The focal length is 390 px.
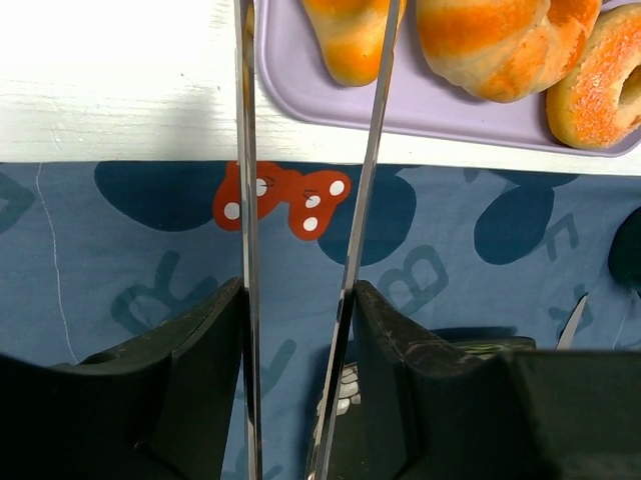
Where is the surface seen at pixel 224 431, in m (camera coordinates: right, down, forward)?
(-0.026, 0.056, 0.117)

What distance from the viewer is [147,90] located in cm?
19.8

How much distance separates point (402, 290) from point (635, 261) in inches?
8.82

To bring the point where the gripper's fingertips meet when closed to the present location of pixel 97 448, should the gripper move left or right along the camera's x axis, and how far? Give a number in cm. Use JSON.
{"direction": "left", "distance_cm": 2.5}

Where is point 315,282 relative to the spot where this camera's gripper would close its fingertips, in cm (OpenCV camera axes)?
(0.7, 0.9, 11.6)

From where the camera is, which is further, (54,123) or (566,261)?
(566,261)

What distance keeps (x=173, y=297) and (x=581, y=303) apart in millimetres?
358

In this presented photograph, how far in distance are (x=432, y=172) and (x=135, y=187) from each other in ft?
0.595

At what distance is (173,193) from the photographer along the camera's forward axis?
214mm

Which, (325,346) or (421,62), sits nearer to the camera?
(421,62)

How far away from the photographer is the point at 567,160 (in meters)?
0.297

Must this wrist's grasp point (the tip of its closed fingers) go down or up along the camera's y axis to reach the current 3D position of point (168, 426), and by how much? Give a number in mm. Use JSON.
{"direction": "down", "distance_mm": 17}

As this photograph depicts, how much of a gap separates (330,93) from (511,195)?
0.159m

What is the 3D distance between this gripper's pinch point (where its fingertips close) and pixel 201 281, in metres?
0.110

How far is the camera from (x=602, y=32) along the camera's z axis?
23.7 centimetres

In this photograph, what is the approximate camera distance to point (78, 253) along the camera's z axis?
0.689ft

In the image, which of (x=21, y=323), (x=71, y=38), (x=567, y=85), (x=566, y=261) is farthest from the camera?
(x=566, y=261)

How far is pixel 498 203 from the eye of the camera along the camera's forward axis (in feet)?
0.946

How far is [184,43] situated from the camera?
0.196 metres

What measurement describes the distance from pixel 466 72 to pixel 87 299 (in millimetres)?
246

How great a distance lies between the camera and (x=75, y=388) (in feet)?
0.149

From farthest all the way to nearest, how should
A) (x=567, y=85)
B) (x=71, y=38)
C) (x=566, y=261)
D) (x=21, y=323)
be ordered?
1. (x=566, y=261)
2. (x=567, y=85)
3. (x=21, y=323)
4. (x=71, y=38)

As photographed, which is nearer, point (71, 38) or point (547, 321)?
point (71, 38)

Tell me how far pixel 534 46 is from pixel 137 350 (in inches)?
9.21

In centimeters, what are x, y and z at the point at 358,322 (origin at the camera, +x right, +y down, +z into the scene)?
(1.5, 2.6, 12.7)

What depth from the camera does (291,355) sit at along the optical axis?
0.912 ft

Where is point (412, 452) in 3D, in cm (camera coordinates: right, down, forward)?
(1.6, 3.5, 6.5)
